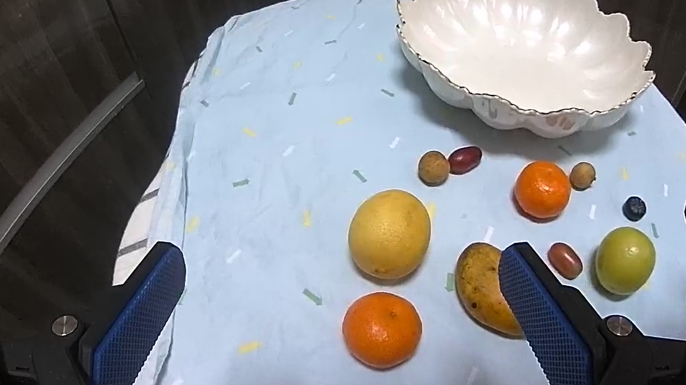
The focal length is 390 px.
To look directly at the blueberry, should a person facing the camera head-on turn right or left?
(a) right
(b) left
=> b
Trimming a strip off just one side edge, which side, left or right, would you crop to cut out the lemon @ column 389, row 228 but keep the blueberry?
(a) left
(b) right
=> a
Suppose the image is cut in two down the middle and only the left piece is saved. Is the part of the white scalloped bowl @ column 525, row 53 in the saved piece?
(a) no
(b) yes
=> a
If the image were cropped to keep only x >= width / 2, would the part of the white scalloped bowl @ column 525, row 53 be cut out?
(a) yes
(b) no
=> b
